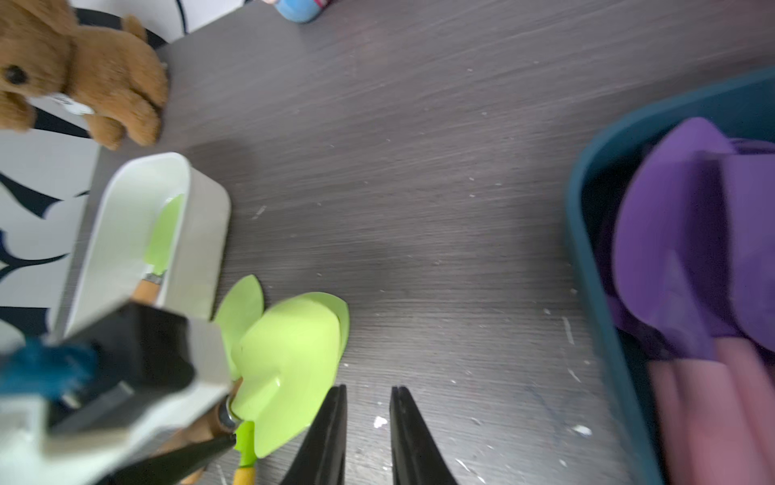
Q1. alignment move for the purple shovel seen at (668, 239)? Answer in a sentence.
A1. Centering the claw on the purple shovel seen at (668, 239) means moving it 15cm right and 3cm up.

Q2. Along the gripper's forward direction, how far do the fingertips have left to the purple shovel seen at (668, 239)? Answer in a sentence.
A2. Depth-wise, along the approach, the purple shovel seen at (668, 239) lies in front of the fingers by 6cm.

